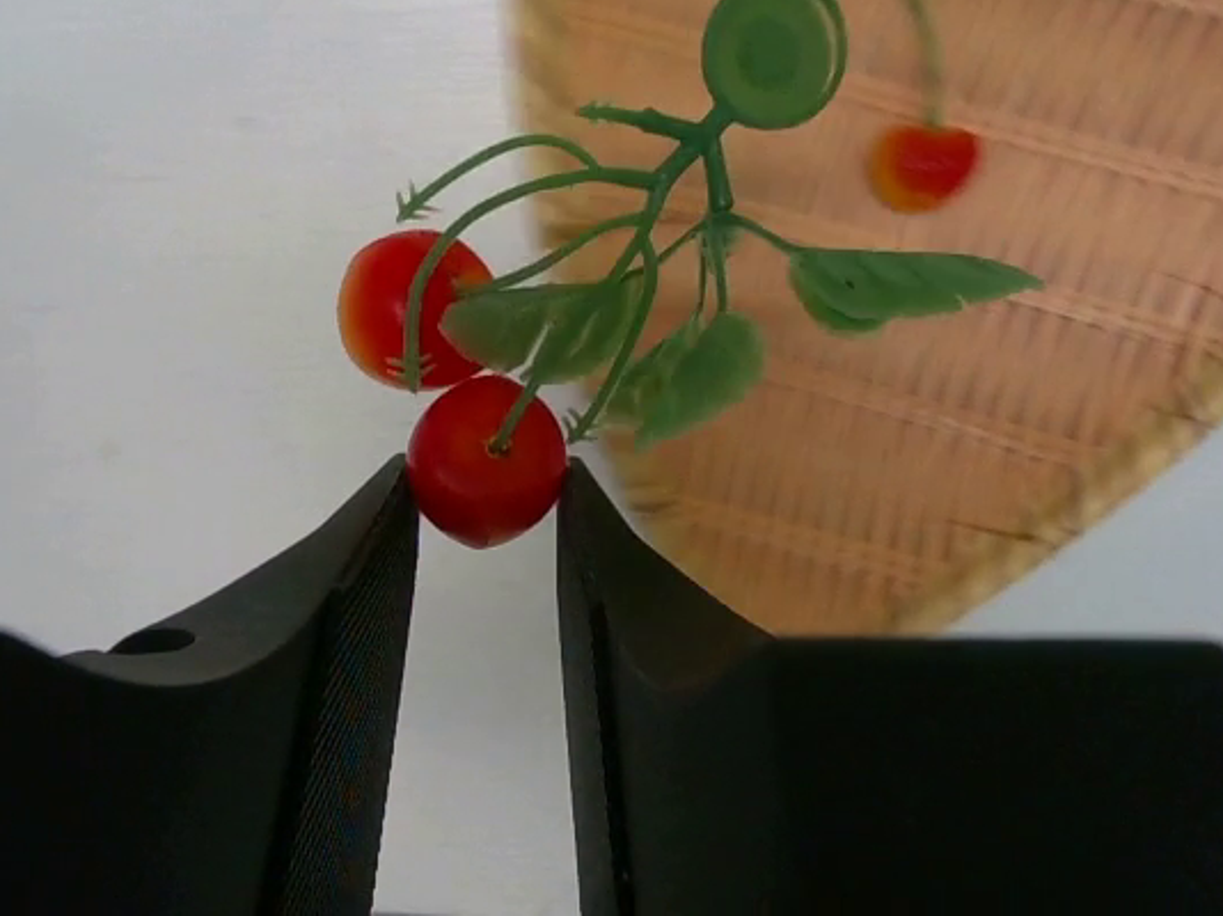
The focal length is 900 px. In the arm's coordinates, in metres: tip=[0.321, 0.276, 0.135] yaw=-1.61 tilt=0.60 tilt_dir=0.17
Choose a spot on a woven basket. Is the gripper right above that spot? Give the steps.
Woven basket: pixel (908, 468)
Going straight down, the gripper lands at: (487, 479)
Gap right in the image ≈ 0.095 m
Gap up in the image ≈ -0.031 m
Image right, in the arm's axes = (cos(yaw), sin(yaw)) = (cos(-1.61), sin(-1.61)) = (-0.039, -0.999)
Image up, in the arm's axes = (-sin(yaw), cos(yaw)) = (0.999, -0.039)
Move = gap right × image right + gap up × image up = 0.095 × (-0.039, -0.999) + (-0.031) × (0.999, -0.039) = (-0.035, -0.094) m
Target = tip + move = (0.321, 0.276) + (-0.035, -0.094) = (0.286, 0.182) m
Distance to move = √((-0.035)² + (-0.094)²) = 0.100 m
Lined up (within 0.02 m)? 0.100 ≥ 0.02, so no
